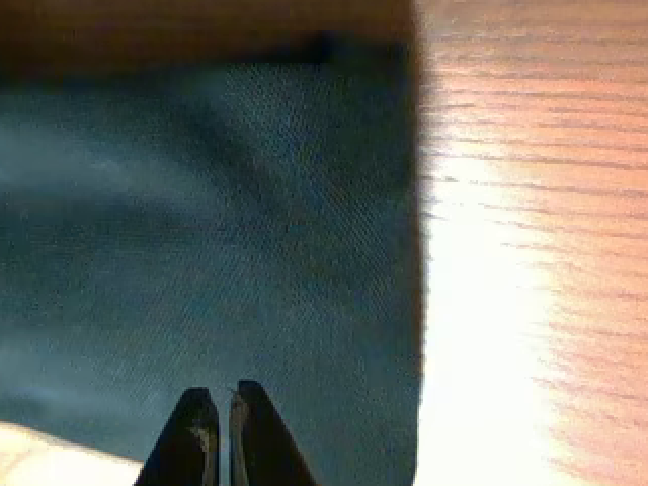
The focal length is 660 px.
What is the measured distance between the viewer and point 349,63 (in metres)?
0.143

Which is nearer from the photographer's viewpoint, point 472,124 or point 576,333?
point 472,124

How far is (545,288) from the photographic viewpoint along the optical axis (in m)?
0.171

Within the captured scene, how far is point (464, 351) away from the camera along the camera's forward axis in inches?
7.18

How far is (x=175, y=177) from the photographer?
0.469ft

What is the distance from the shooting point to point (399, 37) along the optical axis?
0.148m

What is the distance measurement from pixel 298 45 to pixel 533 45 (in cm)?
5.0

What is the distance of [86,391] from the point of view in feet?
0.549

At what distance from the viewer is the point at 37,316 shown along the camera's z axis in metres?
0.156

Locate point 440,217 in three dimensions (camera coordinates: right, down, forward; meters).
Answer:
(0.027, -0.006, 0.166)

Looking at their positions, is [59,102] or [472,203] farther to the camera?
[472,203]

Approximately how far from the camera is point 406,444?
0.188 metres

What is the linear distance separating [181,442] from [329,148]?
0.278 feet

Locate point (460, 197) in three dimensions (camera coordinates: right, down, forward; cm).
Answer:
(3.2, -1.1, 16.3)

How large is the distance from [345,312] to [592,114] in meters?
0.070

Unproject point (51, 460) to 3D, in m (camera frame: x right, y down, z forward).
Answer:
(-0.097, 0.078, 0.227)

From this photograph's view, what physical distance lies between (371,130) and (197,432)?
0.087 m

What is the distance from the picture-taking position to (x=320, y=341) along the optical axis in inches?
6.48

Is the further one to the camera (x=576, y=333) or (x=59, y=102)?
(x=576, y=333)

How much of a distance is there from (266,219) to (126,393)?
0.197ft
